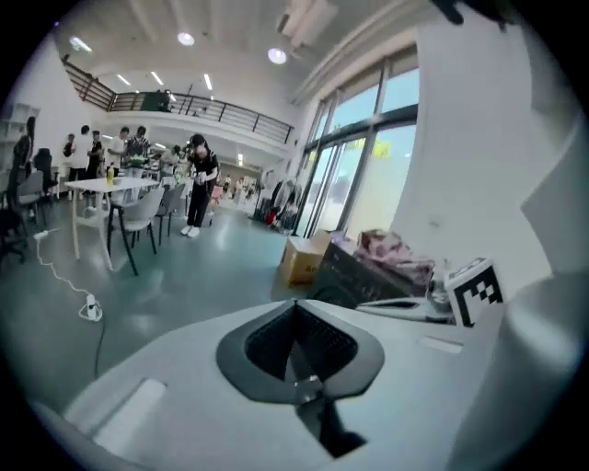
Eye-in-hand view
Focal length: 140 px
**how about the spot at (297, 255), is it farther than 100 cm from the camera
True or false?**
true

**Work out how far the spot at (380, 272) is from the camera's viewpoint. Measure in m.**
0.450 m

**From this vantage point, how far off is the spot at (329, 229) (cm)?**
254.1 cm

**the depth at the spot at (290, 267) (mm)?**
1665 mm

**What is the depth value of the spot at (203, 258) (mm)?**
1625 mm

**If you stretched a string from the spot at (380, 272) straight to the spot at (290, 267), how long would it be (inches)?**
50.8 in

